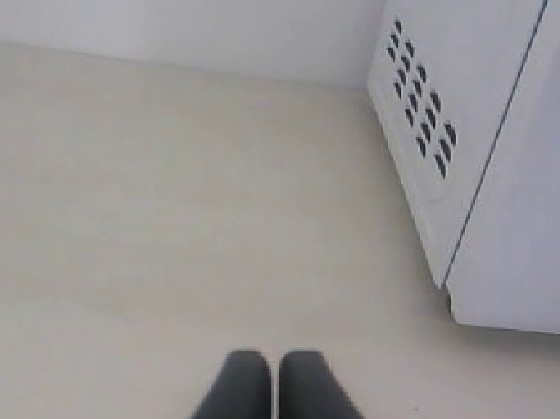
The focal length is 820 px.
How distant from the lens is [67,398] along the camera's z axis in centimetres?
35.6

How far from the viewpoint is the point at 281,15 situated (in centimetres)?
63.2

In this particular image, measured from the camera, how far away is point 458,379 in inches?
15.85

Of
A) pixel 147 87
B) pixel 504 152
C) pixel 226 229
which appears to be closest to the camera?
pixel 504 152

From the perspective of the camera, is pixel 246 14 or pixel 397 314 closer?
pixel 397 314

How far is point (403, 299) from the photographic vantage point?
452 mm

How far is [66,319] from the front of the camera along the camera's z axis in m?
0.396

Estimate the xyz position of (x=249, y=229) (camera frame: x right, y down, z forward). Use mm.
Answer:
(-18, 12, 486)

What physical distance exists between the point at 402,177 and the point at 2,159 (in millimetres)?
250

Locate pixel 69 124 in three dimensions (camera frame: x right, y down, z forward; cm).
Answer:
(-14.2, -5.7, 55.7)

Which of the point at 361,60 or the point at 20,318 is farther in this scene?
the point at 361,60

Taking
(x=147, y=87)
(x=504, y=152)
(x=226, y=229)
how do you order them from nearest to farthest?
(x=504, y=152) < (x=226, y=229) < (x=147, y=87)

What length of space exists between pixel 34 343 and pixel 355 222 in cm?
21.3

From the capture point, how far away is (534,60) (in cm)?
35.4

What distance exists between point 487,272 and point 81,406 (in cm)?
19.5

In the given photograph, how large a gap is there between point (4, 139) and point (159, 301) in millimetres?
182

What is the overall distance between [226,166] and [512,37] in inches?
8.77

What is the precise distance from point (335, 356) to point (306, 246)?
9.2 centimetres

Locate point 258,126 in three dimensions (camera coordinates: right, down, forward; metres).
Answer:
(-0.016, -0.061, 0.598)

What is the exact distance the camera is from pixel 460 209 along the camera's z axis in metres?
0.422

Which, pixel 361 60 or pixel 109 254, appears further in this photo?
pixel 361 60

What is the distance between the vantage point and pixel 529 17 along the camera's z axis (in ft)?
1.193

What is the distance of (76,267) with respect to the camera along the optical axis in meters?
0.431
